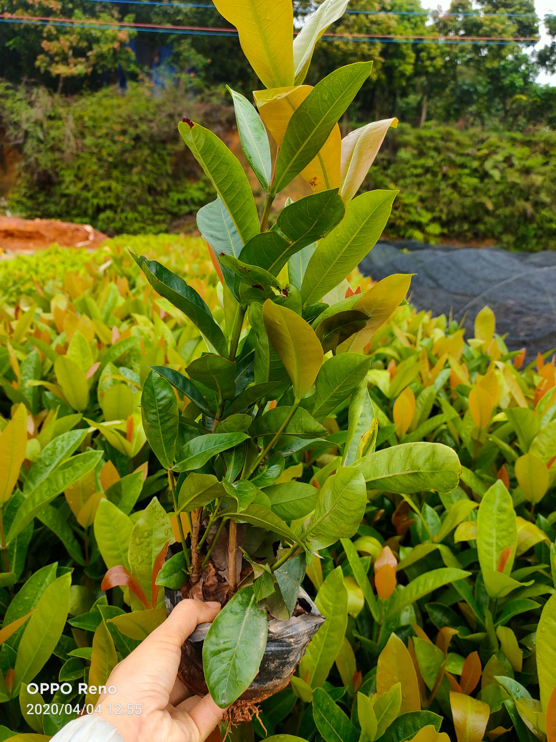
The camera depth at the brown woody stem at (232, 556) is 478 mm.
Along the camera's viewing axis, the yellow leaf at (278, 125) is 454 mm out.
Along the camera's viewing axis, the green leaf at (316, 121) is 421 mm out.
In this image, the depth of pixel (394, 464) is roughly 440 mm.
The range from the camera to pixel (253, 551) is 494 mm.
